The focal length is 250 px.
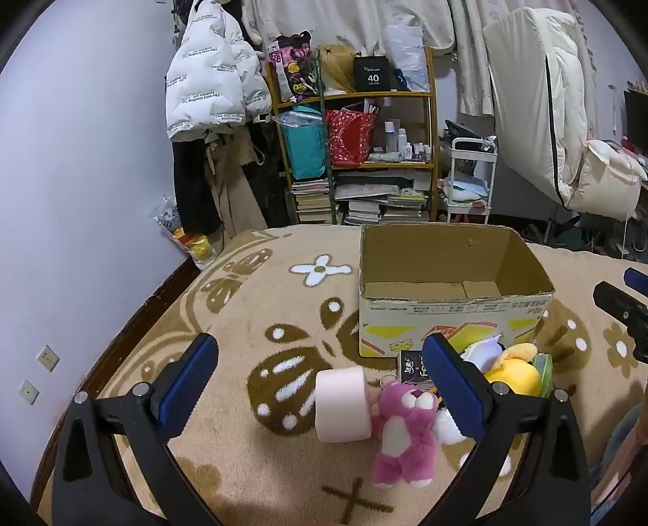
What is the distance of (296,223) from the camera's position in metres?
1.266

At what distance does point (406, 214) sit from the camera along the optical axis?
1.142m

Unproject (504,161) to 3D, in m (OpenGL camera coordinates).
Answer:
(0.838, 0.469, -0.837)

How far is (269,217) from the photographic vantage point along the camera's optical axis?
1.297m

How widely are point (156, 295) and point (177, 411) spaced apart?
1.264 meters

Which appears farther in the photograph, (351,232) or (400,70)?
(400,70)

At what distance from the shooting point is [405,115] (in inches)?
41.75

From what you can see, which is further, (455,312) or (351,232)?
(351,232)

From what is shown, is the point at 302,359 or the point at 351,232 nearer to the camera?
the point at 302,359

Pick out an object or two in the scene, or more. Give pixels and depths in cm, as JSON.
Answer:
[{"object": "pink roll", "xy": [342, 404], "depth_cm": 20.9}, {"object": "pink plush bear", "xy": [405, 429], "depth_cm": 18.4}, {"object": "patterned beige blanket", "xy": [251, 323], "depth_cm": 36.2}]

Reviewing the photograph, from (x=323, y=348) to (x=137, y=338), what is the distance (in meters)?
1.101

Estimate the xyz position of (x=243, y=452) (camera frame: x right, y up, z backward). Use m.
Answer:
(-0.087, -0.210, -0.210)

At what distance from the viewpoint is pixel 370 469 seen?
0.187 m

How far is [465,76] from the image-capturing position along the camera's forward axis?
0.751 meters

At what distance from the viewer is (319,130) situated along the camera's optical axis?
3.044ft

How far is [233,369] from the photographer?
0.993 feet

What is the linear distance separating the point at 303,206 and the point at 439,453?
1111mm

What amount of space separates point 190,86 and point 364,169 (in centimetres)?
83.7
